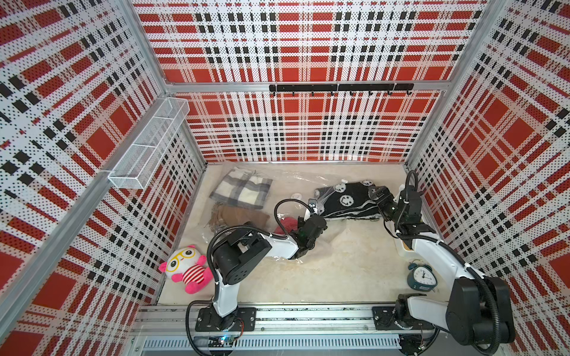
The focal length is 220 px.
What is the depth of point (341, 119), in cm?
107.6
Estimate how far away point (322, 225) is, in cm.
72.5
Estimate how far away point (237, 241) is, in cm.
52.1
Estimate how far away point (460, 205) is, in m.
0.895
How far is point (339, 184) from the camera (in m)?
1.066
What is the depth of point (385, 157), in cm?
125.5
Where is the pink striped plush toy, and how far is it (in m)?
(185, 265), 0.790 m
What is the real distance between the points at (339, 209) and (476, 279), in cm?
57.3
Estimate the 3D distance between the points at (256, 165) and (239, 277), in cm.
85.1
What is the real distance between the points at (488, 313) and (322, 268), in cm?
52.6
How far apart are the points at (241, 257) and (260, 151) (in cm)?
81.7
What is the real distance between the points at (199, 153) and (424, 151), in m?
1.210
